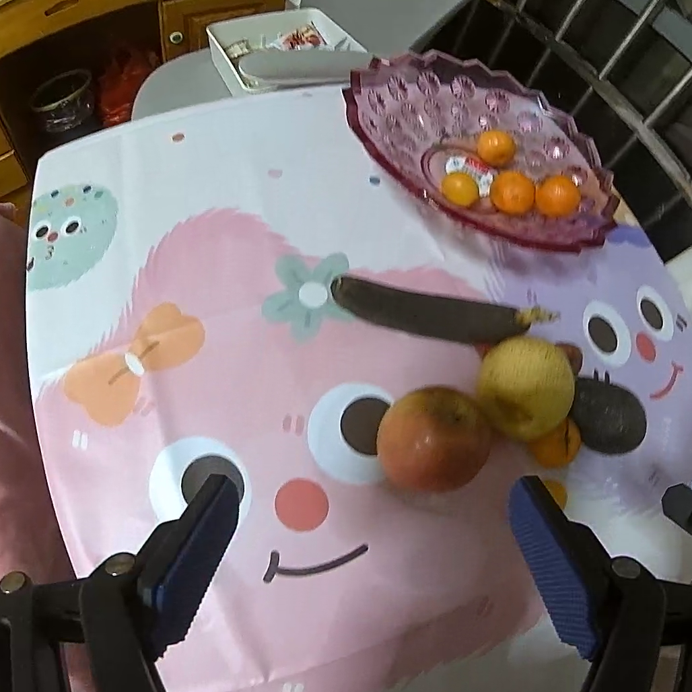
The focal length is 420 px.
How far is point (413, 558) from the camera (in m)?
0.258
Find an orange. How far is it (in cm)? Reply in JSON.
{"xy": [511, 191], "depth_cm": 34.4}
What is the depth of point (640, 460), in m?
0.322
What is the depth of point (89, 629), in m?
0.051
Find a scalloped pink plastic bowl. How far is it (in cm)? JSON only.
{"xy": [417, 112], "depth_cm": 37.1}
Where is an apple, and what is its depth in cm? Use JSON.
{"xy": [436, 437], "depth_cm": 22.7}
